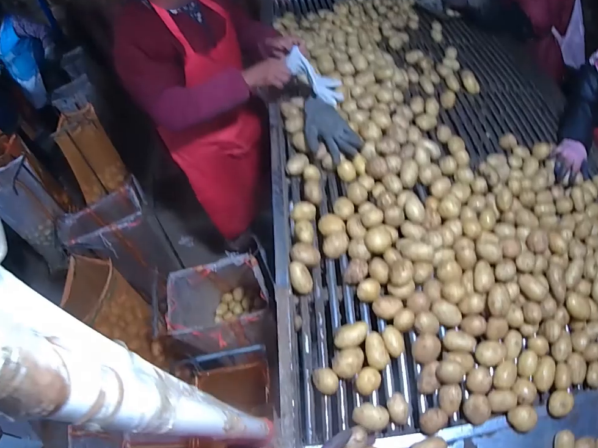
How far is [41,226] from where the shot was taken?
1.517m

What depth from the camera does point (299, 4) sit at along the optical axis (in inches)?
62.85

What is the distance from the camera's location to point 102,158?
1.801 m

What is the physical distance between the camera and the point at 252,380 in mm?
1211

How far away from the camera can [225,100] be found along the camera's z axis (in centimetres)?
91.3

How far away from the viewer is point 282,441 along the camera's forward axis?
562mm

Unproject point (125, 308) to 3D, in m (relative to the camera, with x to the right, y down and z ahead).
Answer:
(-0.593, 0.282, 1.170)

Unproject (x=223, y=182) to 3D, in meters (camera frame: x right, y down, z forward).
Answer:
(-0.254, -0.142, 1.250)

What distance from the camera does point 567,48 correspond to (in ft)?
4.054

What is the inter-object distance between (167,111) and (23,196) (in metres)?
1.082

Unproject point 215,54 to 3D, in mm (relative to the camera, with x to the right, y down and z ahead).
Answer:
(-211, -457, 915)

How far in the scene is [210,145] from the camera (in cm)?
114.3

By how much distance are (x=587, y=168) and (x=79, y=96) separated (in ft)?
7.483

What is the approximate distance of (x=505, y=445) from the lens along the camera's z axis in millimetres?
546

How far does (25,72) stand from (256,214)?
225.6cm
